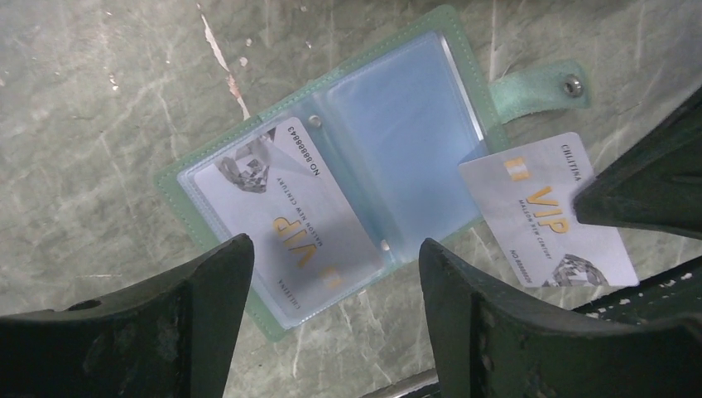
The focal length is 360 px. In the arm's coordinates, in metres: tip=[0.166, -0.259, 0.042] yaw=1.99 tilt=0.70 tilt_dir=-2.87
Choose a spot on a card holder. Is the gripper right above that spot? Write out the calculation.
Card holder: at (393, 118)
Going straight down, the gripper lands at: (331, 228)
Offset right in the image ~ 0.029 m
Offset up in the image ~ 0.052 m
Image right, in the arm's axes = (cos(yaw), sin(yaw)) = (cos(1.99), sin(1.99)) = (-0.407, 0.913)
Image up, in the arm's axes = (-sin(yaw), cos(yaw)) = (-0.913, -0.407)
Move = offset right * image right + offset up * image up = 0.029 * (-0.407, 0.913) + 0.052 * (-0.913, -0.407) = (-0.059, 0.005) m
Target = tip + move = (0.166, -0.259) + (-0.059, 0.005) = (0.107, -0.254) m
Length of the move = sqrt((-0.059)**2 + 0.005**2) = 0.059 m
Lined up (within 0.02 m)? 0.059 >= 0.02, so no
